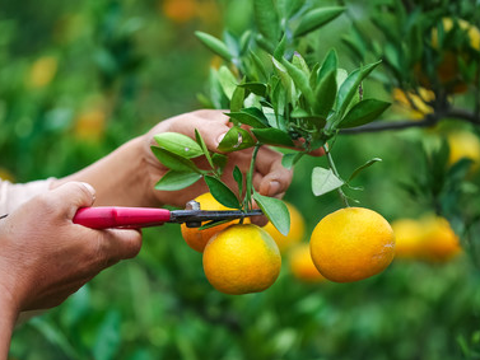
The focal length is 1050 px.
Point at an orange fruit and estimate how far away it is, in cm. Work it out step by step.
Location: (352, 244)
Opposite edges: (311, 252), (392, 235)
Span in the image = √((392 − 311)² + (252 − 235)²) = 83 px
True span ≈ 6.3 cm
Distance from the camera = focal length × true span ÷ span in the image = 1050 × 6.3 ÷ 83 = 79.7 cm
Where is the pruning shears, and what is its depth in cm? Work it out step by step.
Location: (154, 216)
Opposite edges: (74, 218), (262, 214)
Span in the image = √((262 − 74)² + (218 − 214)²) = 188 px
True span ≈ 14.9 cm
Distance from the camera = focal length × true span ÷ span in the image = 1050 × 14.9 ÷ 188 = 83.2 cm
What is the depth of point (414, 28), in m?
0.951
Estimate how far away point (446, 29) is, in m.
0.983
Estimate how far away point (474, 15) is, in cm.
100.6
